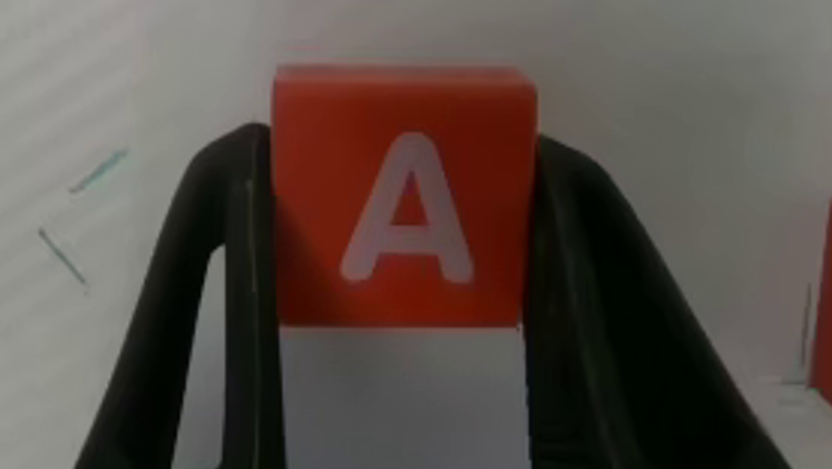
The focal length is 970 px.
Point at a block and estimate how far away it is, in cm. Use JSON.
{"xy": [400, 142], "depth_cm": 11.0}
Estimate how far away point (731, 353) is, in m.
0.14
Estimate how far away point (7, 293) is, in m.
0.14
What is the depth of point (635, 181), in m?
0.14
